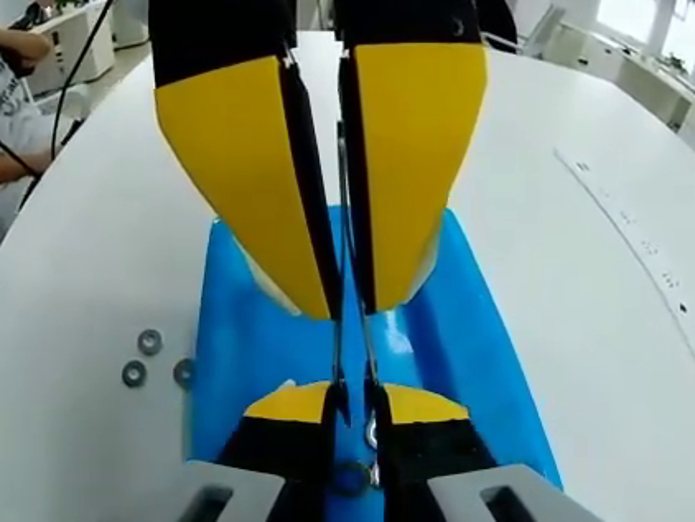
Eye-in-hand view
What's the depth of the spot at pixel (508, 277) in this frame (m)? Estimated at 0.219 meters.
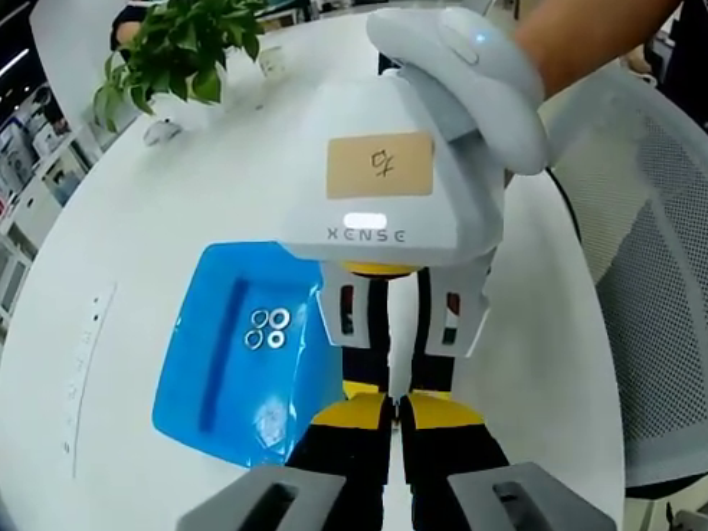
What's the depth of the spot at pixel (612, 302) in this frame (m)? Estimated at 0.247 meters.
